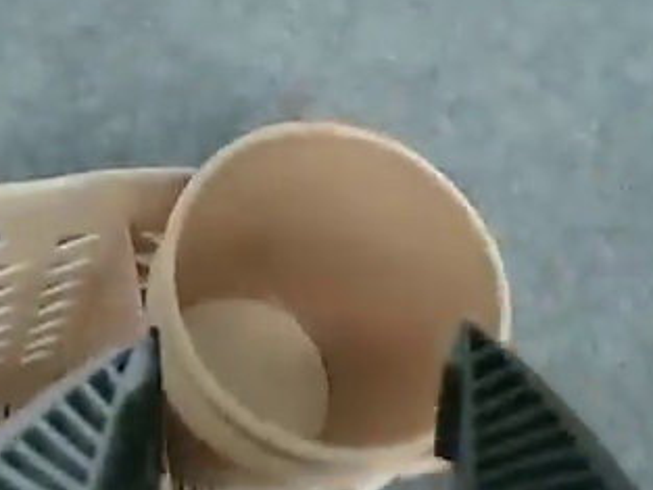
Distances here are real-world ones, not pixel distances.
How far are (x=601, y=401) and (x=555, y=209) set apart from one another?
93 mm

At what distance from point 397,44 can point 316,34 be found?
4.2cm

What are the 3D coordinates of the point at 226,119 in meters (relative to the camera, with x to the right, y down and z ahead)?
(-0.045, -0.057, 0.424)

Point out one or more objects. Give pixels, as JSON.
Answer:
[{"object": "top cup", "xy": [320, 303]}]

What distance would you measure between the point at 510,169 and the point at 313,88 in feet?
0.337

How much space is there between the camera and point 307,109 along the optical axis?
0.440 m

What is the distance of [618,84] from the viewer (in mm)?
502

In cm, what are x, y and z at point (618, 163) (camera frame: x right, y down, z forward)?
(14.5, -4.1, 48.1)

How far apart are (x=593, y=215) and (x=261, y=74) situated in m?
0.174

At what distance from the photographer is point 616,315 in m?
0.445

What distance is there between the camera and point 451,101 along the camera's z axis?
0.466 m

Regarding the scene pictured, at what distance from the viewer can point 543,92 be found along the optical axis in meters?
0.485

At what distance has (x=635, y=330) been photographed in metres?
0.445

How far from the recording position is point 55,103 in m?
0.400

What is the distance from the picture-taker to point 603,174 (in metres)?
0.476
